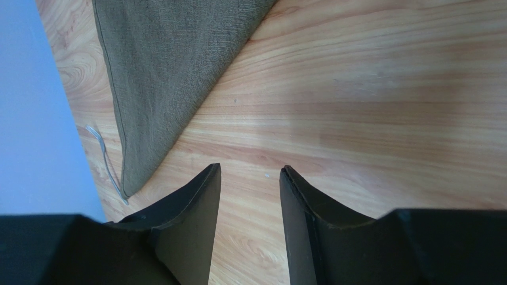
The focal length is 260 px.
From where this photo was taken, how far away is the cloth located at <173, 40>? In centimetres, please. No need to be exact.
23 cm
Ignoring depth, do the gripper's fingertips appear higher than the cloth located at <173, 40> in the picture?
No
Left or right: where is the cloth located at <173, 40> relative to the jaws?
Left
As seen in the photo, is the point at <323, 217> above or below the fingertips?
Below
